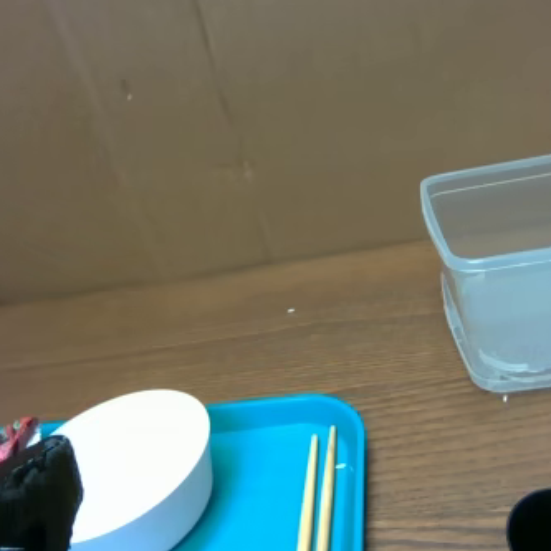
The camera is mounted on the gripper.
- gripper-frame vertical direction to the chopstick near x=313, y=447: down
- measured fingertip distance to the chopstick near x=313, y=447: 11 inches
